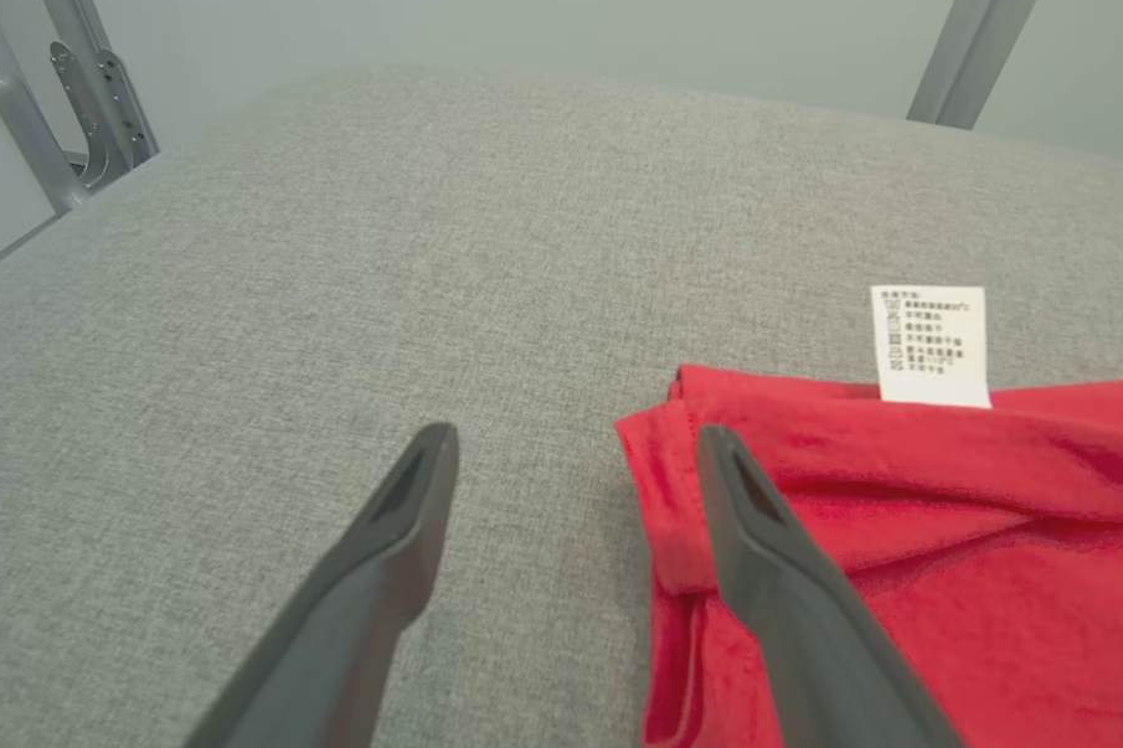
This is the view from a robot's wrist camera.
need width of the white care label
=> 2.5 cm
